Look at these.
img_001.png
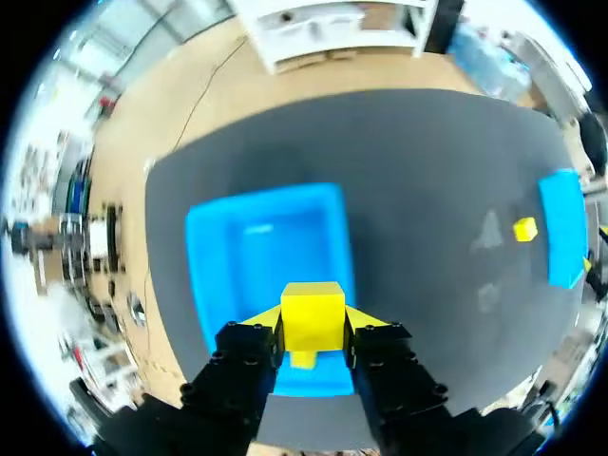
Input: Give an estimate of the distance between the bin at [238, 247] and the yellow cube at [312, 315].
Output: Approx. 196 mm.
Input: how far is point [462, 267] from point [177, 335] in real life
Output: Approx. 486 mm.
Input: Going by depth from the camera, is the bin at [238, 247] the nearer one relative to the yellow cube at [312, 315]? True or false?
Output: False.
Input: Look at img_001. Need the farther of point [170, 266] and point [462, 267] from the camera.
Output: Point [170, 266].
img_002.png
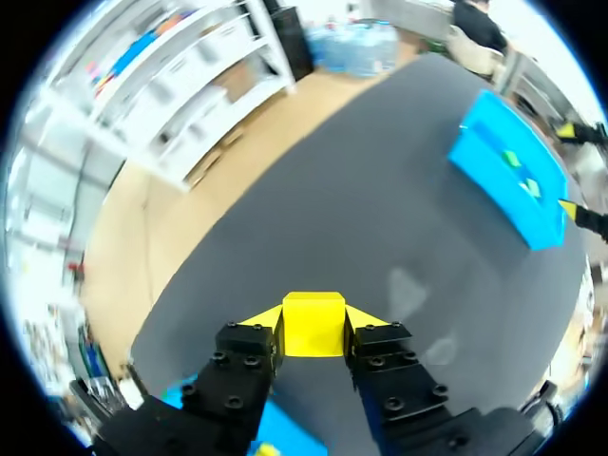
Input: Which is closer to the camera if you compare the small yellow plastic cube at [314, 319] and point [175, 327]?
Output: The small yellow plastic cube at [314, 319].
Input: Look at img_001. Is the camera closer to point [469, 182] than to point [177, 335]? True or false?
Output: True.
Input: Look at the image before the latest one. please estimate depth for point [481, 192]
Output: Approx. 219 mm.
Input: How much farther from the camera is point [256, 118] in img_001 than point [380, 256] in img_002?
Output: 39 mm.
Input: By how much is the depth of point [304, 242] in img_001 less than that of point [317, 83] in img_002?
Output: 1027 mm.
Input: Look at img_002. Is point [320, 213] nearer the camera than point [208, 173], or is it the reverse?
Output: Point [320, 213].
